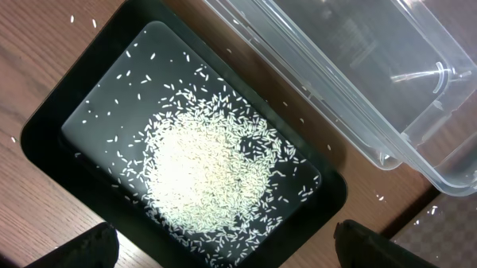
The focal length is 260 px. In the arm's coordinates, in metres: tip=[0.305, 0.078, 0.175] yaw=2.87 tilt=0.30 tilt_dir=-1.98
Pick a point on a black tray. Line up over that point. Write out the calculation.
Black tray: at (82, 180)
Spot straight below the gripper: (216, 148)
Error right in the picture ≈ -0.141 m
Error up in the picture ≈ -0.033 m
Picture right, in the arm's axes = (cos(yaw), sin(yaw)) = (cos(2.87), sin(2.87)) = (-0.963, 0.268)
Picture up, in the arm's axes = (-sin(yaw), cos(yaw)) = (-0.268, -0.963)
Move = error right · picture right + error up · picture up = -0.141 · (-0.963, 0.268) + (-0.033) · (-0.268, -0.963) = (0.145, -0.006) m
Target = tip + move = (0.305, 0.078) + (0.145, -0.006) = (0.450, 0.072) m
Distance to move = √(0.145² + (-0.006)²) = 0.145 m
Lined up already (within 0.02 m)? 0.145 ≥ 0.02, so no
